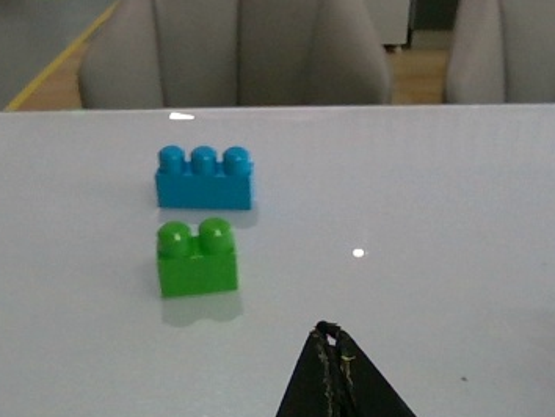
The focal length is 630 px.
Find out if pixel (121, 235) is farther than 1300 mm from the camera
Nope.

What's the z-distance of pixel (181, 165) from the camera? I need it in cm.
It's about 60.6 cm away.

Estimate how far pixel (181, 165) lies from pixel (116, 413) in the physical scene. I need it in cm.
Roughly 26.2 cm in a straight line.

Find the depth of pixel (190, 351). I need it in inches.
Looks like 18.2 in.

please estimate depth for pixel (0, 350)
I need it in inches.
18.4 in from the camera.

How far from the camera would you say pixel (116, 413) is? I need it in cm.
Roughly 41.4 cm from the viewpoint.

